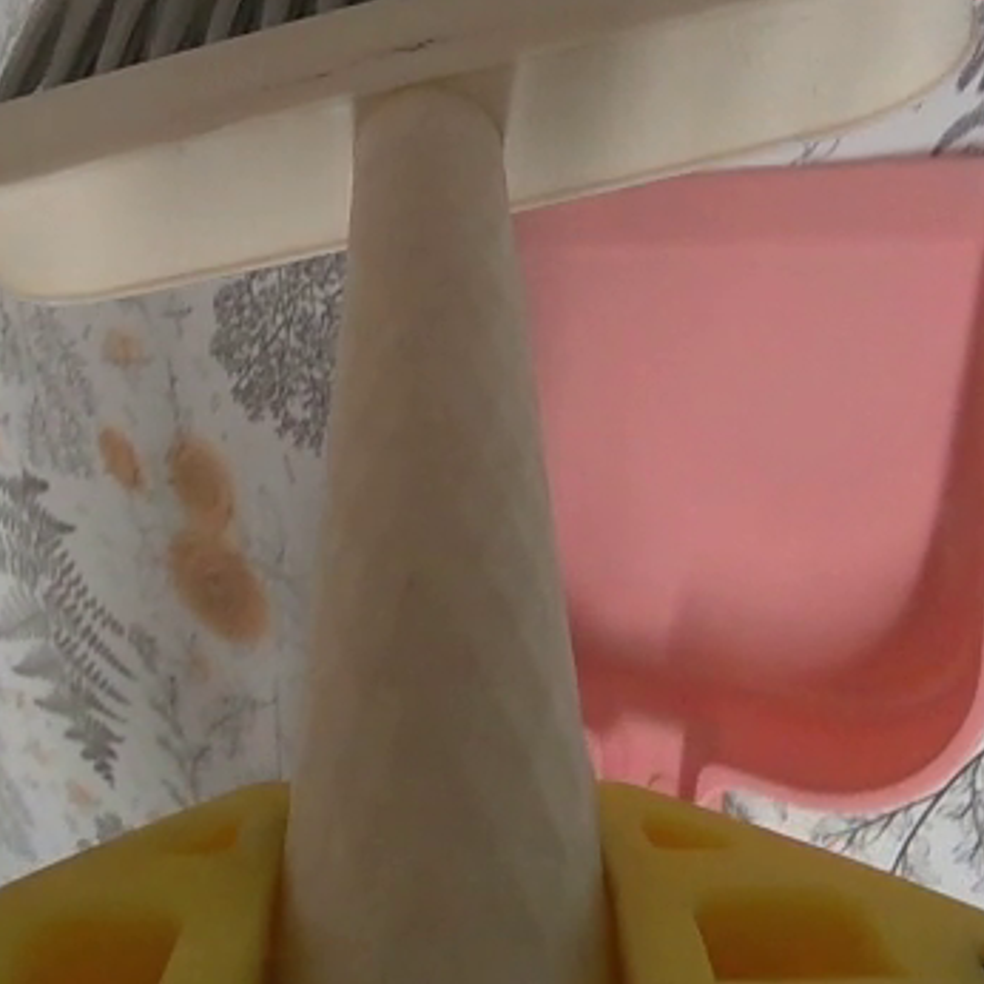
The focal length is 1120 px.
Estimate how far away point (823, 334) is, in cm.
22.8
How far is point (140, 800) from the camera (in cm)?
48.1
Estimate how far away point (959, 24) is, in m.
0.145
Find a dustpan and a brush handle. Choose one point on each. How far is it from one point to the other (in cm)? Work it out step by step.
Dustpan: pixel (780, 356), depth ≈ 23.6 cm
Brush handle: pixel (439, 954), depth ≈ 6.7 cm
Gap across the image ≈ 8.7 cm
Depth gap = 23.6 - 6.7 = 16.9 cm
Straight-line distance = √(gap across the image² + depth gap²) = √(8.7² + 16.9²) = 19.0 cm
